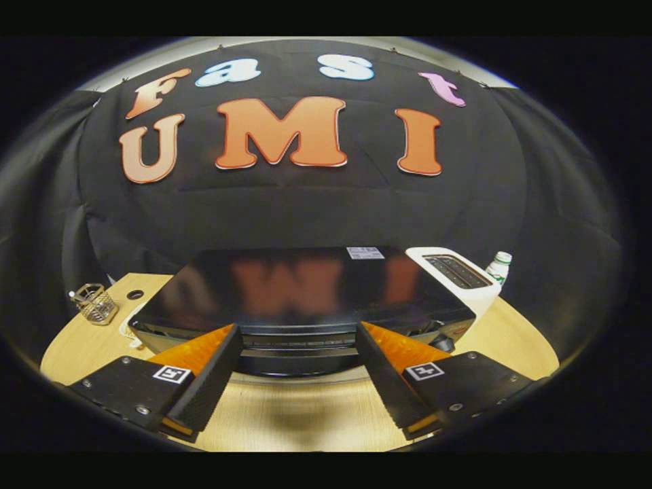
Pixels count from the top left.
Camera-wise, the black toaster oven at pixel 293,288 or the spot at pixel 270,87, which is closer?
The black toaster oven at pixel 293,288 is closest.
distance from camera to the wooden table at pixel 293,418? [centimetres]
Depth: 21.4 centimetres.
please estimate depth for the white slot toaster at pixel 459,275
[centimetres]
Maybe 37.2 centimetres.
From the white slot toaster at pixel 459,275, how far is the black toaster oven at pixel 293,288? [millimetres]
About 325 millimetres.
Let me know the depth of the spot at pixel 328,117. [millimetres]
Looks like 491 millimetres.
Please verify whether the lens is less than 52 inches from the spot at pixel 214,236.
Yes.
